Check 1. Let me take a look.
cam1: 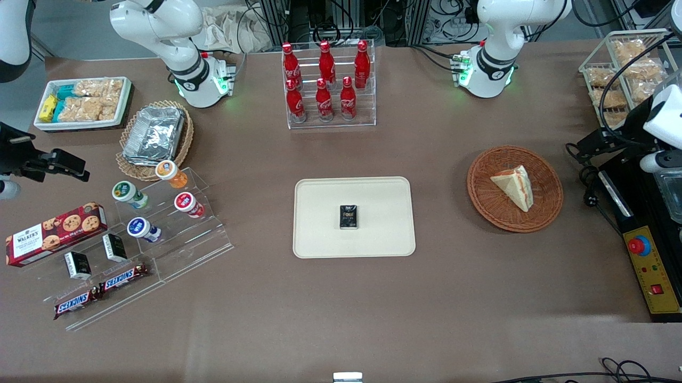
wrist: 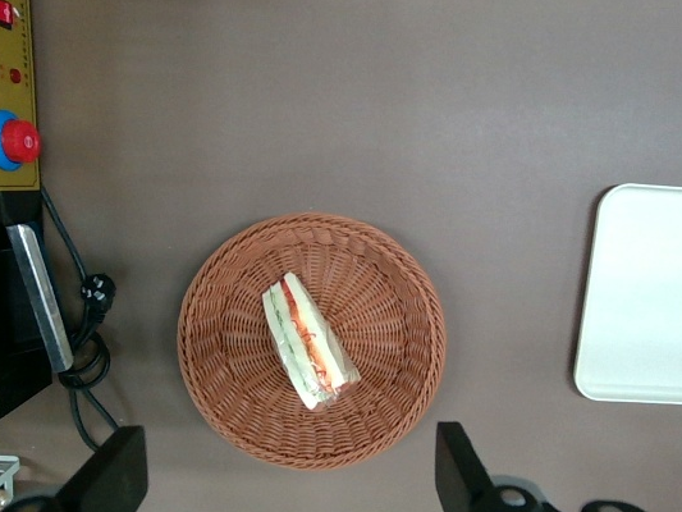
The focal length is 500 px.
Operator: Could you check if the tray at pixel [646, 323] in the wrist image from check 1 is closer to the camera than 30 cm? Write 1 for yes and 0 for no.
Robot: 0
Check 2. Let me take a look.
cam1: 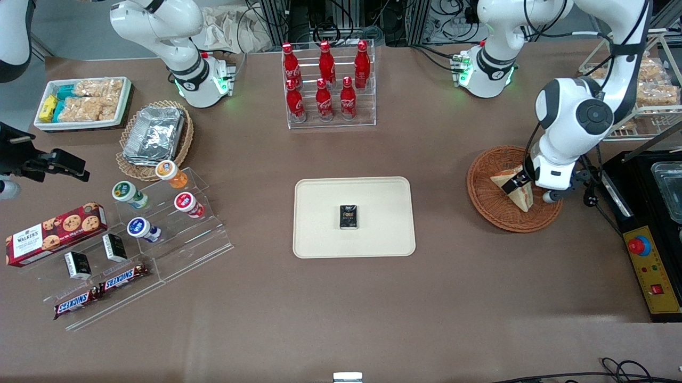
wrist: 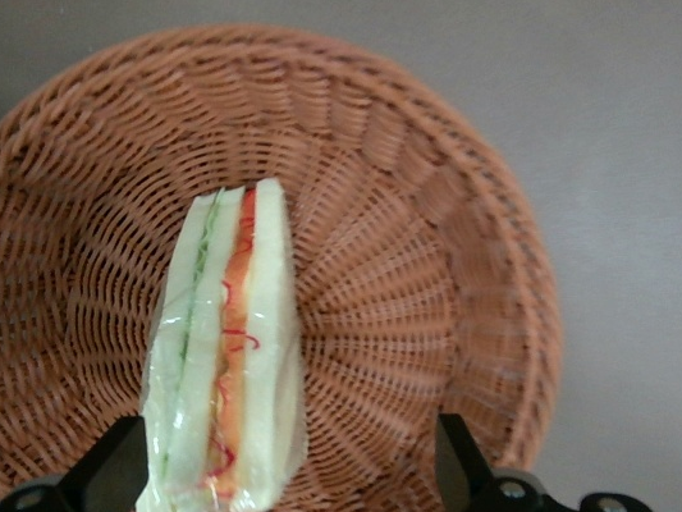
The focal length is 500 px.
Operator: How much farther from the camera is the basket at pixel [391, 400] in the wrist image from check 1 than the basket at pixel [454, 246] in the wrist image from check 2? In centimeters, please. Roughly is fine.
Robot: 34 cm.
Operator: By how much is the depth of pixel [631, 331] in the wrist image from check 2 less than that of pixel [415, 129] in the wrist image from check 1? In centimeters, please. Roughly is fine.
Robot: 28 cm.
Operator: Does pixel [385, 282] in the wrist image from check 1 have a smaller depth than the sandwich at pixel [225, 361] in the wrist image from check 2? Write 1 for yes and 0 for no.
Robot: 0
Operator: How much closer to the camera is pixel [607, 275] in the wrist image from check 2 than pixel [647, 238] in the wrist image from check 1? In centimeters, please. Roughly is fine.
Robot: 30 cm.
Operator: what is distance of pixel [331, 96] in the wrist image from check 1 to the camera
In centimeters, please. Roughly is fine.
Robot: 55 cm.
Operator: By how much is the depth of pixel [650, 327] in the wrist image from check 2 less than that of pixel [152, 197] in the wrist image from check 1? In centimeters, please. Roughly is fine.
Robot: 30 cm.
